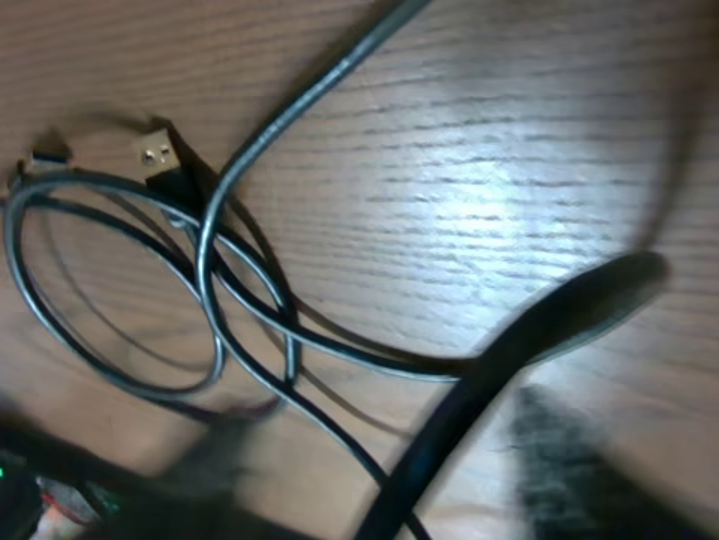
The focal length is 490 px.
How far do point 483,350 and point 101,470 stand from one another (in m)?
0.439

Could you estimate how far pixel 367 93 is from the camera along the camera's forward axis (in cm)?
12.6

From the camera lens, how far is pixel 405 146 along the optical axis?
13.0 cm

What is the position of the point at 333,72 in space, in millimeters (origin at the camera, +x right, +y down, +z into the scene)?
(-7, -50, 123)

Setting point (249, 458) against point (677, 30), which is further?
point (249, 458)

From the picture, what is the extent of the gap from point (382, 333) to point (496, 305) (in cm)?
4.7

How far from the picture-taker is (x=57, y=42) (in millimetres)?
159

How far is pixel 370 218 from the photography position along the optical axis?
0.491ft

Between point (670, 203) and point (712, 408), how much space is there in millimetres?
71

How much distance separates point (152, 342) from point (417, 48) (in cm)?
21.2

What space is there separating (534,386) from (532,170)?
0.263ft

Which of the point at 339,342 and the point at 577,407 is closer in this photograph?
the point at 577,407

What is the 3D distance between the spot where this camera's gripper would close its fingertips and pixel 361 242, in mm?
76

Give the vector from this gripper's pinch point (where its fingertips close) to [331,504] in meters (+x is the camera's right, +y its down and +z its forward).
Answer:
(-0.018, 0.107, 0.198)

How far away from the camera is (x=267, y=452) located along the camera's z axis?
28.6 cm

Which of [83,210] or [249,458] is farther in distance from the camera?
[249,458]

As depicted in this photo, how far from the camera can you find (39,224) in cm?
23.4

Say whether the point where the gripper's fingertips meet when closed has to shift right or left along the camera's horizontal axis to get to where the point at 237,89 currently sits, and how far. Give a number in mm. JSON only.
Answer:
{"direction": "left", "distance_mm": 37}

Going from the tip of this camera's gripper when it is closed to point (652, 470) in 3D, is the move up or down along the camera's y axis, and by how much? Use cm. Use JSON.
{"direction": "down", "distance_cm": 3.5}

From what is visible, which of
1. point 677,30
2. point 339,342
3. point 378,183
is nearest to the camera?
point 677,30

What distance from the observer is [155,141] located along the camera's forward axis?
0.546ft

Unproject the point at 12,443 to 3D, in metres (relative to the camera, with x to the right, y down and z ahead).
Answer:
(-0.351, 0.175, 0.496)

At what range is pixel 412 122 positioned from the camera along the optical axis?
0.125 m

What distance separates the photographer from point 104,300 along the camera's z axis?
254 mm

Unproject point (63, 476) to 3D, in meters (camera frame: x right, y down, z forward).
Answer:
(-0.276, 0.193, 0.457)

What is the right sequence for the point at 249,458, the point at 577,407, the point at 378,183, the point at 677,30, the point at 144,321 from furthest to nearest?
the point at 249,458 → the point at 144,321 → the point at 577,407 → the point at 378,183 → the point at 677,30

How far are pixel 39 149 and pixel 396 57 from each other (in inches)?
6.32
